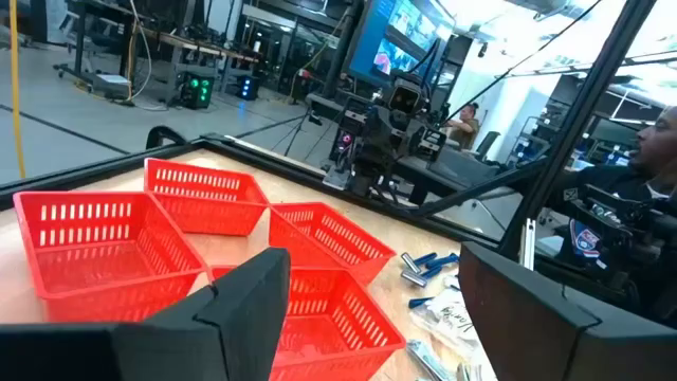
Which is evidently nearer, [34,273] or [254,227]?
[34,273]

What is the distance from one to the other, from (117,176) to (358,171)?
0.460m

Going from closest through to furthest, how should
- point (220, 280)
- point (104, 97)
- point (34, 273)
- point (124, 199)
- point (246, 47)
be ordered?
point (220, 280), point (34, 273), point (124, 199), point (104, 97), point (246, 47)

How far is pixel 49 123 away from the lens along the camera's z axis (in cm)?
245.5

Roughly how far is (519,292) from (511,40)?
4661 mm

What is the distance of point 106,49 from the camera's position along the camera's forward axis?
143.09 inches

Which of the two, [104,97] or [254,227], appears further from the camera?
[104,97]

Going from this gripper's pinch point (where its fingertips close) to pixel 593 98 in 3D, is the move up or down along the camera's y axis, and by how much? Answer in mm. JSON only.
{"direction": "up", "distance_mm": 205}

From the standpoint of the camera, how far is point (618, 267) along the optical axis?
72.5 cm

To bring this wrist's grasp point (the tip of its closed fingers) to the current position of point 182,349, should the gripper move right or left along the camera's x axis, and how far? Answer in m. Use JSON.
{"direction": "left", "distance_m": 0.032}

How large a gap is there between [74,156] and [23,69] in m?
2.054

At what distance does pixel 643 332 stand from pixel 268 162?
76.8 centimetres

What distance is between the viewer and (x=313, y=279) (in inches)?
14.01

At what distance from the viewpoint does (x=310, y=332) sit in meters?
0.352

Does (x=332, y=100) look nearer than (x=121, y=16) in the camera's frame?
Yes

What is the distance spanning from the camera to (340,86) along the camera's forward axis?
4.526 feet

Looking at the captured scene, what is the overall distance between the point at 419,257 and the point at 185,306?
1.976 ft

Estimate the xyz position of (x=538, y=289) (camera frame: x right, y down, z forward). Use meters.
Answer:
(0.042, 0.020, 0.072)

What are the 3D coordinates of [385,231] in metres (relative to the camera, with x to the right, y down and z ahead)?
(0.089, 0.073, 0.693)

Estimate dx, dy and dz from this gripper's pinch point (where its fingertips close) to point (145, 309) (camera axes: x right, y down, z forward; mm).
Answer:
(-167, 73, 163)

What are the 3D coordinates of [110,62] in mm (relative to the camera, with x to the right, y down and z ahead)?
(-2514, -1438, 3693)

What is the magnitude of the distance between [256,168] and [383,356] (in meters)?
0.567

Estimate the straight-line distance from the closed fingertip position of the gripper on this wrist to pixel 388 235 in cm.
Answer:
58.2

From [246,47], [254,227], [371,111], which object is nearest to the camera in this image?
[254,227]

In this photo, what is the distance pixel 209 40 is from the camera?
3.752 meters

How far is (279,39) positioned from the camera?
4.457 meters

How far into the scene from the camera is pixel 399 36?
117.4 centimetres
